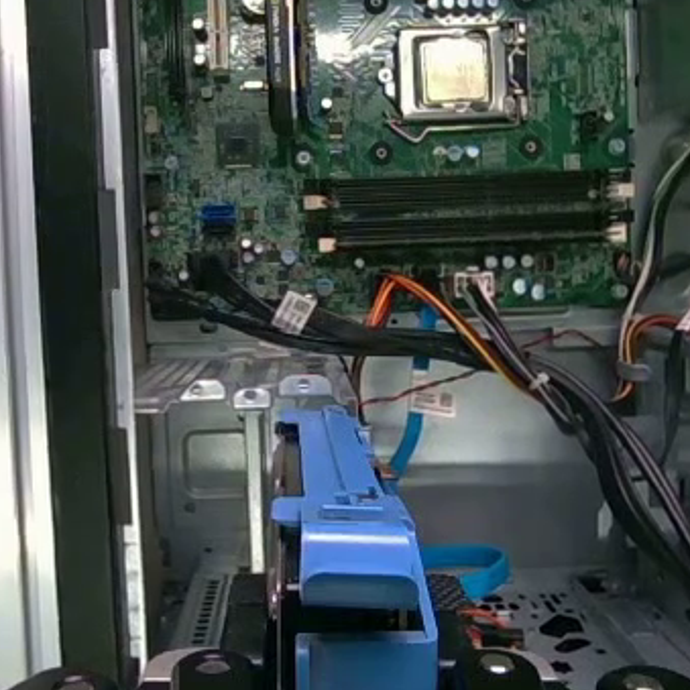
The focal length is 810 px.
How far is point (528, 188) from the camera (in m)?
0.405
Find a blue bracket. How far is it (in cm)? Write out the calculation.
Position in the image: (367, 686)
Edges: (302, 600), (426, 587)
Span in the image = √((426 - 302)² + (600 - 587)²) = 125 px
Actual span ≈ 2.0 cm
Distance = focal length × actual span / span in the image = 810 × 2.0 / 125 = 13.0 cm
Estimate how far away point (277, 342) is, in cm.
35.6
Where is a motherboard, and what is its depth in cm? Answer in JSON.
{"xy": [381, 37], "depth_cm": 40.8}
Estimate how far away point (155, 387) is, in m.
0.320
